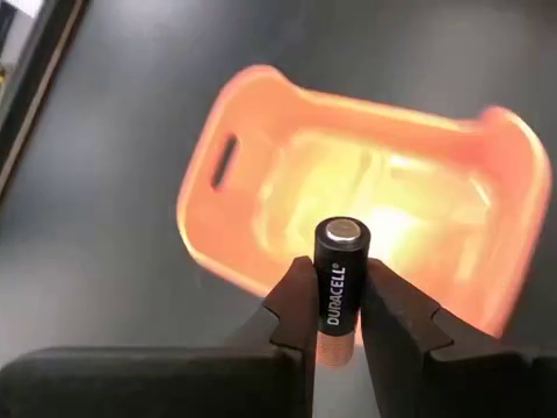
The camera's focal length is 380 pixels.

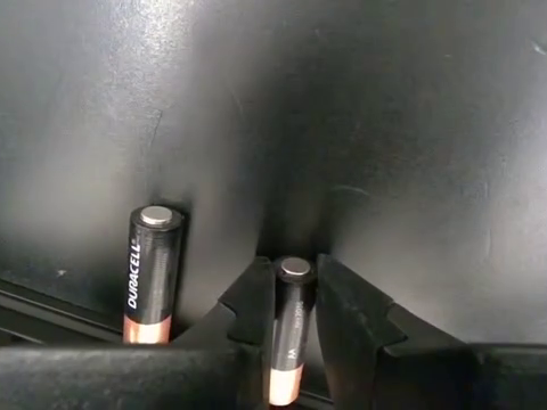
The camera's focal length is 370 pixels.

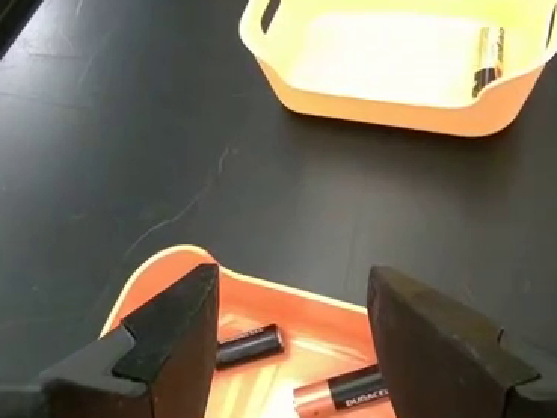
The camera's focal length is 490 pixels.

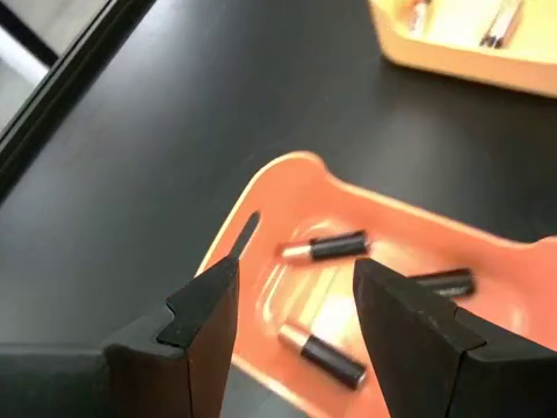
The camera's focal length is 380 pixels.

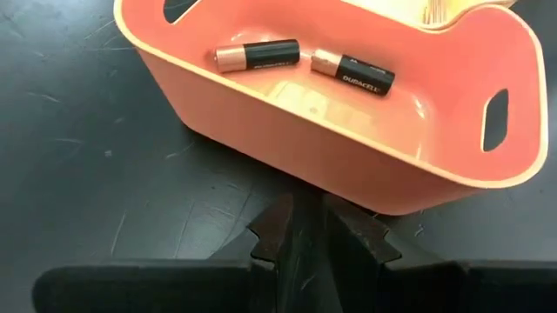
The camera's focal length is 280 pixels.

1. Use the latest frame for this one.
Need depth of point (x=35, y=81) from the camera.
Approximately 15.9 centimetres
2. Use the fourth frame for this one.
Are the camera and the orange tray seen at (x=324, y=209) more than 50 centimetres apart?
Nope
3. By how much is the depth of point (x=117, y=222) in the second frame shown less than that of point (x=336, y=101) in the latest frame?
6.6 centimetres
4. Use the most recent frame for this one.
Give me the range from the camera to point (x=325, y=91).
Approximately 17.3 centimetres
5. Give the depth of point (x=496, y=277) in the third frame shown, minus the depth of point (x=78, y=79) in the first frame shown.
-15.8 centimetres
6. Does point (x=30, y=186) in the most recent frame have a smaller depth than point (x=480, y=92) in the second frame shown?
Nope
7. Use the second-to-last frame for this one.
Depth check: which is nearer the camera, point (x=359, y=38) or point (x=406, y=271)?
Point (x=406, y=271)
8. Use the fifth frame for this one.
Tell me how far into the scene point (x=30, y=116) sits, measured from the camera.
Approximately 14.9 centimetres
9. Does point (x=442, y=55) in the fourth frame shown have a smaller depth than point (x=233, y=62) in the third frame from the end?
Yep
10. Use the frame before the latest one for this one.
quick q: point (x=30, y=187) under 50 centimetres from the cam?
Yep
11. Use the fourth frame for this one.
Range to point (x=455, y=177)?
Approximately 22.3 centimetres
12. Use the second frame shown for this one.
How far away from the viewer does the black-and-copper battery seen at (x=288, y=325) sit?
Approximately 10.0 centimetres
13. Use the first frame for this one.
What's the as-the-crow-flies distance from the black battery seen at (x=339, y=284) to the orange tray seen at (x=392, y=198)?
Approximately 14.1 centimetres
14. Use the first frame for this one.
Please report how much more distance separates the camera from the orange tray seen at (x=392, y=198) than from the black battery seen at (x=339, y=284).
Approximately 12.8 centimetres
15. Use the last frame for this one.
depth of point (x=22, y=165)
Approximately 13.7 centimetres
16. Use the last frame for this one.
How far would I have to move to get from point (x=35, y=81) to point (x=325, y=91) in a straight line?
Approximately 16.8 centimetres
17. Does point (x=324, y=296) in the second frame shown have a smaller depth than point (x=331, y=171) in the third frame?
Yep
